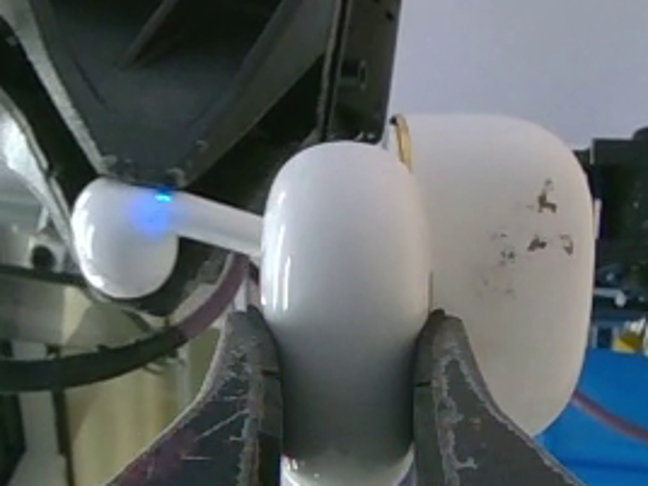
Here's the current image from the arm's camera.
Prompt: Now determine: the spot at pixel column 634, row 484 or the spot at pixel column 521, row 354, which is farther from the camera?
Response: The spot at pixel column 634, row 484

Prompt: Depth comparison between the spot at pixel column 320, row 228 and the spot at pixel column 97, row 83: which is farther?
Response: The spot at pixel column 97, row 83

Prompt: The spot at pixel column 465, row 243 or the spot at pixel column 443, row 66, farther from camera?
Response: The spot at pixel column 443, row 66

Prompt: What's the camera depth reading for the spot at pixel column 216, row 71 in millimeters?
Response: Approx. 187 millimeters

